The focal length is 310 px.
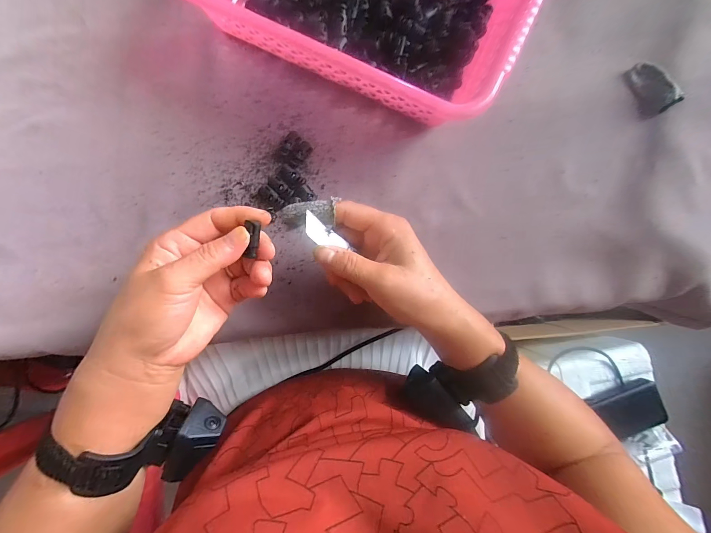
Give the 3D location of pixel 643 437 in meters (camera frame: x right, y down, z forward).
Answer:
(0.486, 0.290, 0.530)

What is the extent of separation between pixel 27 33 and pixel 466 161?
1.571ft

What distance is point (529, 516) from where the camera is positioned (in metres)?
0.176

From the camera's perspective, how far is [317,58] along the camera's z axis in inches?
12.02

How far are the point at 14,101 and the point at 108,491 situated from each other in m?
0.389

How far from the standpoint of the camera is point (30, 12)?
13.06 inches

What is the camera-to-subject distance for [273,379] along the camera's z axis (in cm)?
36.8

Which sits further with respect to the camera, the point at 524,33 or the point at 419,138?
the point at 419,138

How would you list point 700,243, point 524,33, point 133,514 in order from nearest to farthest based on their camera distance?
point 133,514 < point 524,33 < point 700,243

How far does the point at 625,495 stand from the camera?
0.229 m

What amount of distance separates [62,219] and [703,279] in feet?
2.155

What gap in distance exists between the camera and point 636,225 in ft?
1.068

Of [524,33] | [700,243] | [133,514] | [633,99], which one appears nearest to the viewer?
[133,514]

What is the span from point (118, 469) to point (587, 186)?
478 mm

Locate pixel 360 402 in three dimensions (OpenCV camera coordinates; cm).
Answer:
(0.4, 11.9, 27.4)

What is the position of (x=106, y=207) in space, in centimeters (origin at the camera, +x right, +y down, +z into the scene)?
(-25.3, -6.0, 31.9)

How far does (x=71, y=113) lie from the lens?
1.068 ft

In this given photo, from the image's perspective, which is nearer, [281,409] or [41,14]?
[281,409]

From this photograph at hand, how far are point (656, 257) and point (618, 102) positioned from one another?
0.575 ft

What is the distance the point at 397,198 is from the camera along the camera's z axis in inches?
12.79

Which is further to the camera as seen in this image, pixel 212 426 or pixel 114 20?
pixel 114 20

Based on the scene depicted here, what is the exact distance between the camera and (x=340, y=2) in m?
0.312

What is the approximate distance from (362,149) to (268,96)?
0.114 meters
